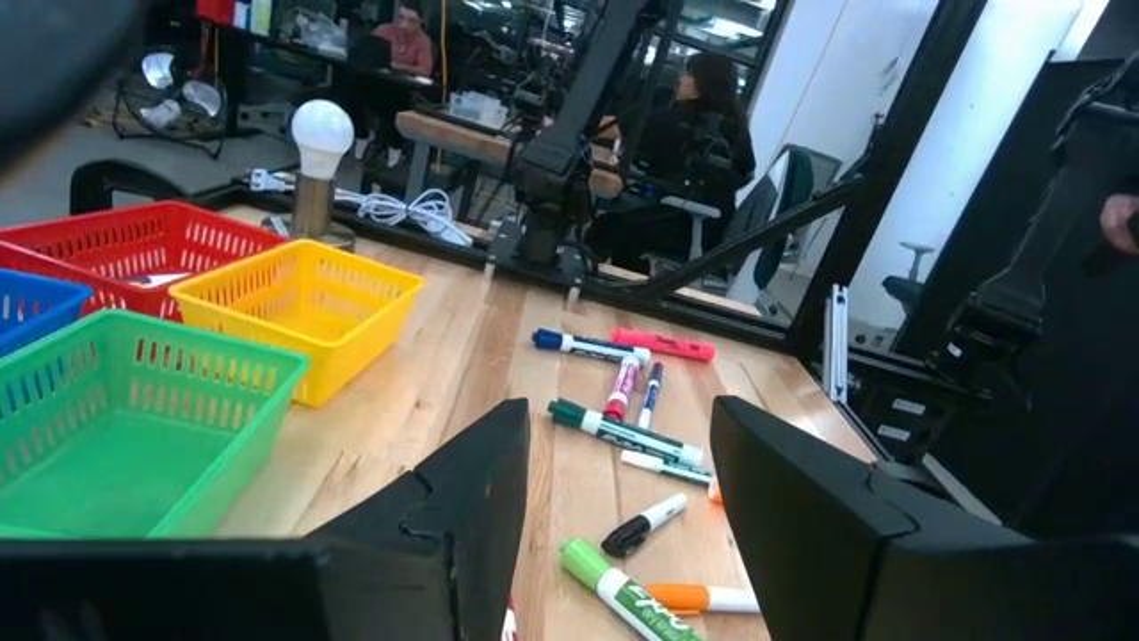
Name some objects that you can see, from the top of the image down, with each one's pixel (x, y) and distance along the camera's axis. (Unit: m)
white light bulb: [323, 132], 0.577 m
white cable: [431, 210], 0.764 m
red plastic basket: [105, 251], 0.432 m
yellow plastic basket: [339, 308], 0.489 m
blue marker: [543, 339], 0.554 m
pink highlighter: [700, 351], 0.643 m
red marker: [616, 406], 0.466 m
green plastic basket: [114, 424], 0.312 m
green marker: [622, 435], 0.435 m
black marker: [629, 536], 0.339 m
orange marker: [682, 599], 0.308 m
green marker: [632, 602], 0.284 m

